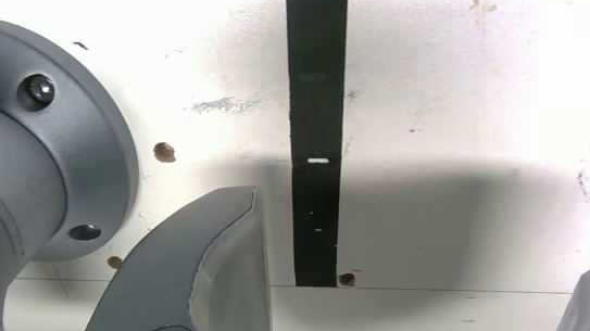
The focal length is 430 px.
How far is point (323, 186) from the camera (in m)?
0.176
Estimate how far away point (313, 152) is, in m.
0.168
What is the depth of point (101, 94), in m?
0.158
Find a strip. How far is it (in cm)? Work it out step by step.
Pixel: (316, 131)
Endpoints: (290, 128), (342, 128)
Size in the image = 342 − 290 = 52 px
Actual size ≈ 2.0 cm
Distance = focal length × actual size ÷ size in the image = 430 × 2.0 ÷ 52 = 16.5 cm
